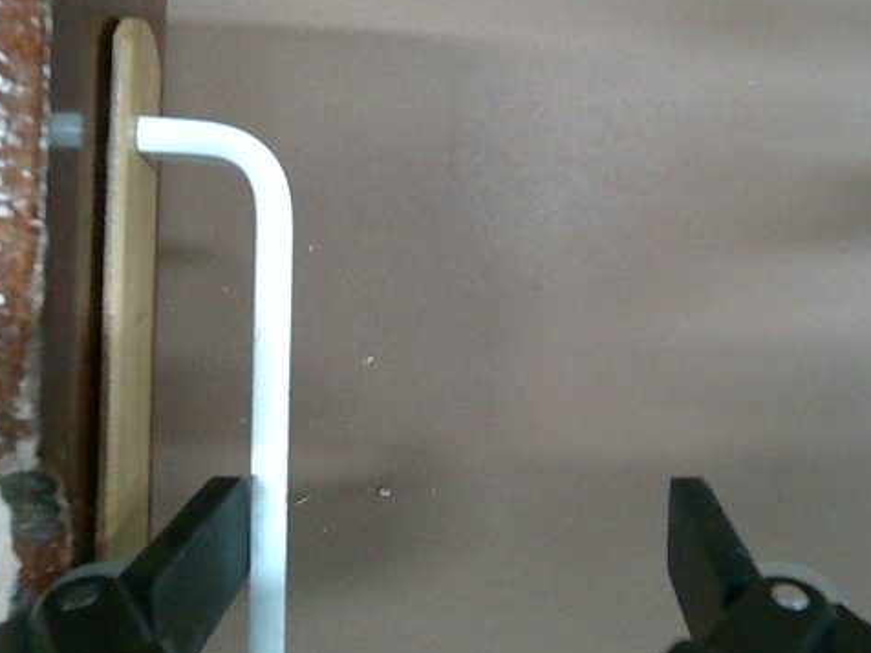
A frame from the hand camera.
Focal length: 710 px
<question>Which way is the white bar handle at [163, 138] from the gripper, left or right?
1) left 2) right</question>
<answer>1) left</answer>
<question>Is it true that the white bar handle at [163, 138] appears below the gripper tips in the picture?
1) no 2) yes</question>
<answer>1) no</answer>
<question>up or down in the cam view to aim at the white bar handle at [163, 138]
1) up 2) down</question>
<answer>1) up</answer>
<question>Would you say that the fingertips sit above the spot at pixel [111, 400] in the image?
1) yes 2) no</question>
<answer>2) no</answer>
